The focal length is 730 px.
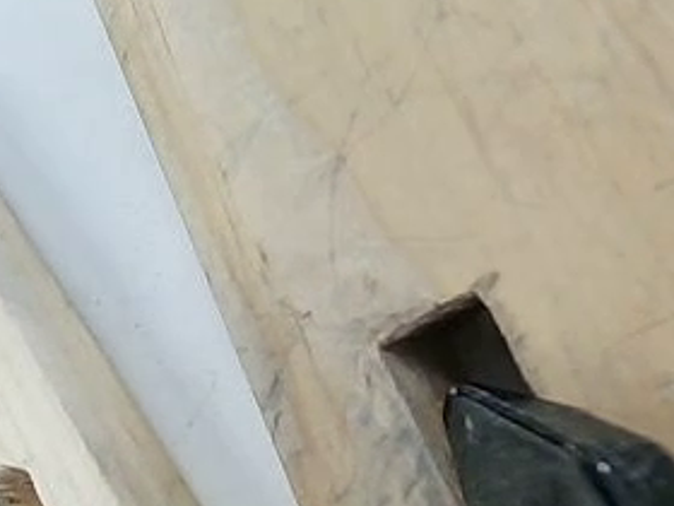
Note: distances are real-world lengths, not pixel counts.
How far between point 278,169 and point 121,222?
4.0 cm

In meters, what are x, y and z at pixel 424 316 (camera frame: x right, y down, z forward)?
(0.011, 0.009, 0.099)

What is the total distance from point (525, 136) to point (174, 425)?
2.79 inches

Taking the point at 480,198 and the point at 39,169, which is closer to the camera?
the point at 480,198

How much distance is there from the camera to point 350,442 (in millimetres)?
96

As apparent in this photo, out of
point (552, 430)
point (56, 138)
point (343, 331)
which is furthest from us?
point (56, 138)

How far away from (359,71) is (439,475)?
57 mm

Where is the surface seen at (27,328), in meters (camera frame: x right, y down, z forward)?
(-0.054, 0.013, 0.122)

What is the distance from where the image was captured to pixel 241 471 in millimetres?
117

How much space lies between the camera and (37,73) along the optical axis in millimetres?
149

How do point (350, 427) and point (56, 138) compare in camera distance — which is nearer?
point (350, 427)

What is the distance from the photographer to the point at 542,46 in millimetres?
106

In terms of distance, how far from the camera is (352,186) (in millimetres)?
106

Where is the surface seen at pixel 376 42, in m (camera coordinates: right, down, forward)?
(0.005, -0.029, 0.110)

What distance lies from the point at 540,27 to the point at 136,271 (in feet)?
0.244

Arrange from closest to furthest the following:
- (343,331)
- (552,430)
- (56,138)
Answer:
(552,430)
(343,331)
(56,138)

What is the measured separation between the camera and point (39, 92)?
0.148 m

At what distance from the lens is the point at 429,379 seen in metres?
0.100

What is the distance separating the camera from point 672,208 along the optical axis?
0.096m

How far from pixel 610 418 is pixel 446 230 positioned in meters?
0.031

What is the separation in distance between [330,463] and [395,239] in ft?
0.104

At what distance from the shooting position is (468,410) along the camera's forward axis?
89 mm
